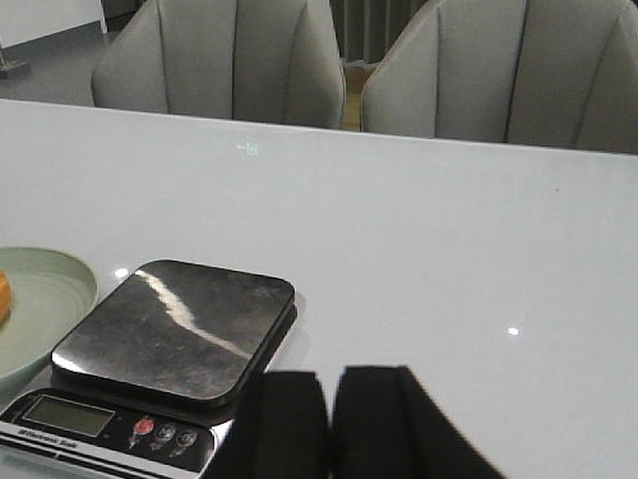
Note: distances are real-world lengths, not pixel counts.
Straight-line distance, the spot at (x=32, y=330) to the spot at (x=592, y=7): 37 inches.
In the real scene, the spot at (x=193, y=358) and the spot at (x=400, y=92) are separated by 30 inches, point to point.
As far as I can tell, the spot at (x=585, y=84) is 40 inches from the camera.
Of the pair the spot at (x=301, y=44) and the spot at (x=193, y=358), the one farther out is the spot at (x=301, y=44).
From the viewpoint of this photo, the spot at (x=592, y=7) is 40 inches away.
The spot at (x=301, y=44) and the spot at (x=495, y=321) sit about 30 inches from each other.
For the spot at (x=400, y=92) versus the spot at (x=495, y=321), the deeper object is the spot at (x=400, y=92).
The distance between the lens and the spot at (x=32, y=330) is 20 inches.
